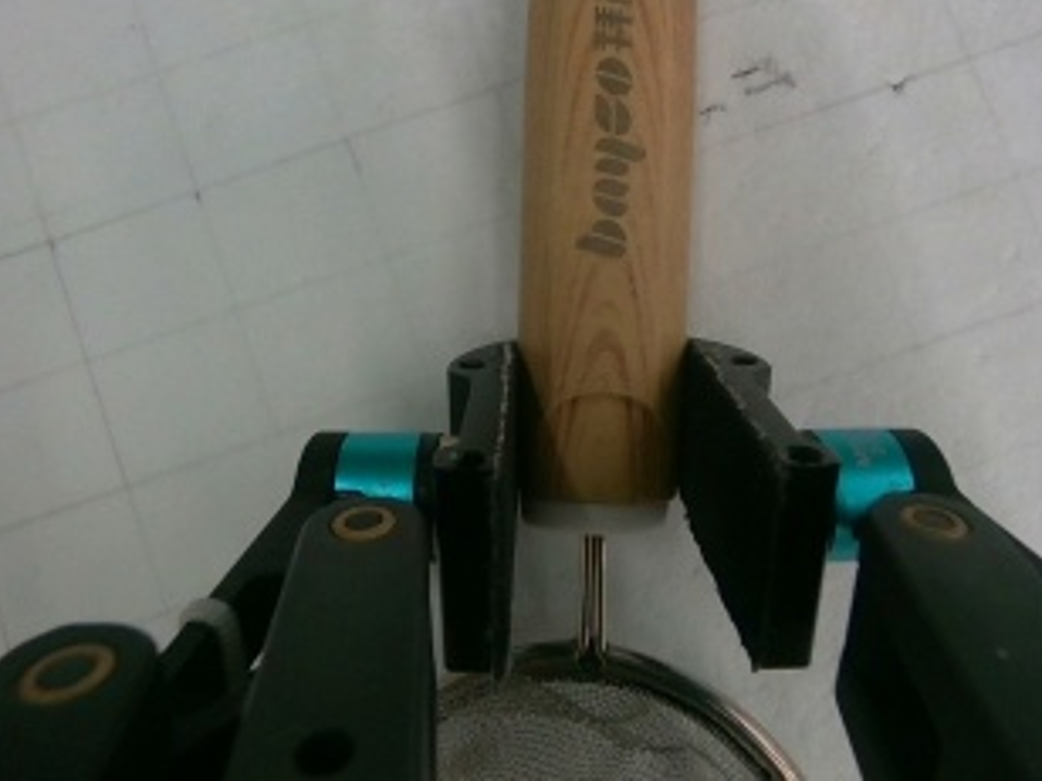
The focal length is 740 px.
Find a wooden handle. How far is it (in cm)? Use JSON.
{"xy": [610, 15], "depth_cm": 8.6}
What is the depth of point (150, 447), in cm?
11.0
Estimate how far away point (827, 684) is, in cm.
10.6
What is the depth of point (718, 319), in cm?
11.1
